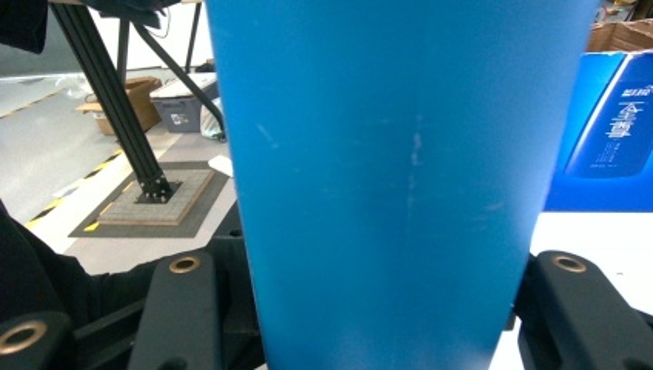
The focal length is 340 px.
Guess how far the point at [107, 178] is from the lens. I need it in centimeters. 192.1 cm.
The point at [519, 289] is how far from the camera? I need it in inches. 3.1 in.
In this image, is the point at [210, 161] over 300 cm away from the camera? No.
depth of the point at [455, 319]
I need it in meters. 0.062 m.
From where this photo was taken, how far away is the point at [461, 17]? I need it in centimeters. 3.6 cm.
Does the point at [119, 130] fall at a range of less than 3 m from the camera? Yes.
